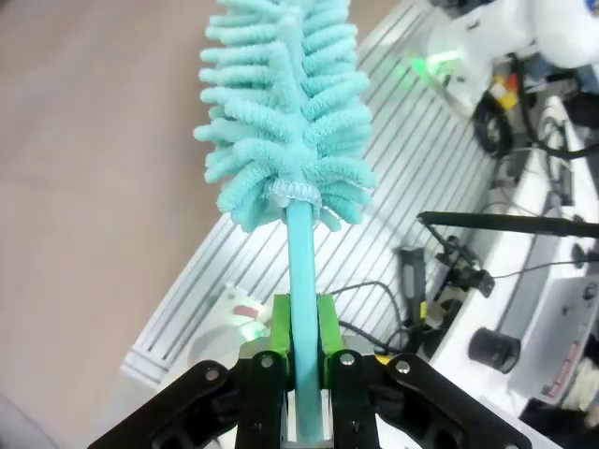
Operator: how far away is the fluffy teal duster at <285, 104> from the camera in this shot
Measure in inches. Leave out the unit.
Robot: 4.6
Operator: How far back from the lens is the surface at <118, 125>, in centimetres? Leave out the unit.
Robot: 34.6
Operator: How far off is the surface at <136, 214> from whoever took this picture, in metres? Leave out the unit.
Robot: 0.364
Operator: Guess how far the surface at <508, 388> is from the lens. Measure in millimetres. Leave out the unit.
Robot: 737
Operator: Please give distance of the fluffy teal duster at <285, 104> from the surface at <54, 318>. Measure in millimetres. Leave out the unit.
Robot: 397
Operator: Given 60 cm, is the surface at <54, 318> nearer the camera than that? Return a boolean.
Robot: True
